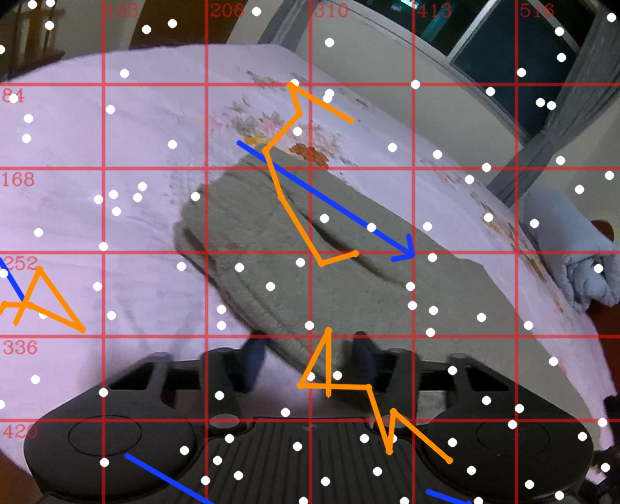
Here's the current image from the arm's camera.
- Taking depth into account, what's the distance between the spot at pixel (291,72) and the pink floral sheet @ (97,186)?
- 0.778 metres.
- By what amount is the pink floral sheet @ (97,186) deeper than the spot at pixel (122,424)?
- 0.107 metres.
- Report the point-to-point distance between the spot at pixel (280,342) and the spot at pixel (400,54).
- 1.752 metres.
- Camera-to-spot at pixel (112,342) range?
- 0.110 metres.
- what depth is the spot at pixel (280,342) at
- 0.145 metres.
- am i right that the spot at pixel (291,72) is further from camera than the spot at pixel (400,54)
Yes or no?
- No.
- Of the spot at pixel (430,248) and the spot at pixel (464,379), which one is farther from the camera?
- The spot at pixel (430,248).
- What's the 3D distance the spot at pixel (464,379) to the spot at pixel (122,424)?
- 0.097 metres.
